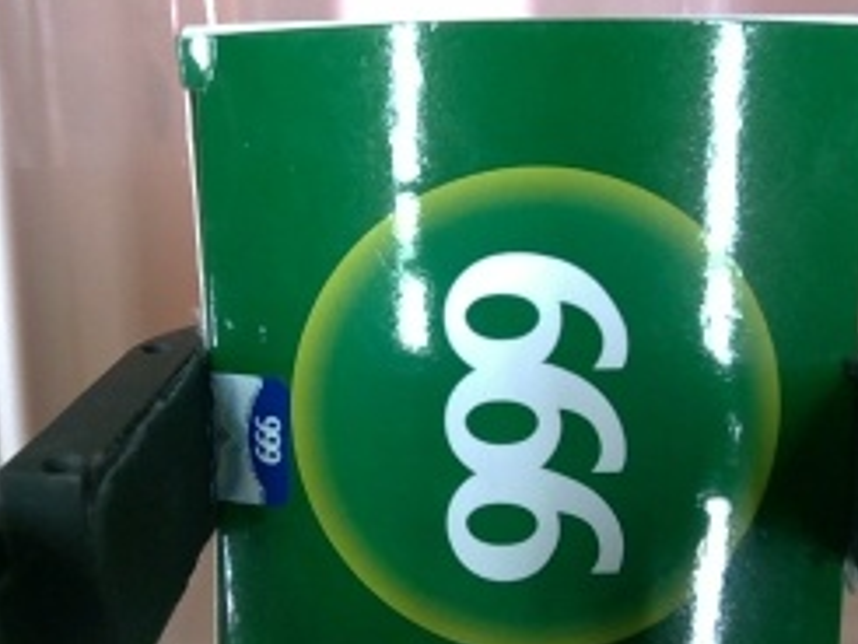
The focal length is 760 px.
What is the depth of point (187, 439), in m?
0.08
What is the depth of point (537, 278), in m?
0.08
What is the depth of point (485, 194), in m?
0.08
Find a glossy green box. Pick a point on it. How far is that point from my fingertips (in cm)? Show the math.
Where the fingertips would meet: pixel (507, 358), depth ≈ 11.2 cm
Glossy green box: pixel (534, 208), depth ≈ 7.8 cm
Forward = object depth - fingertip depth = 7.8 - 11.2 = -3.4 cm
Right of the fingertips ≈ 0.0 cm
Down from the fingertips ≈ -1.7 cm
Total distance = √(forward² + right² + down²) = √((-3.4)² + 0.0² + (-1.7)²) = 3.8 cm
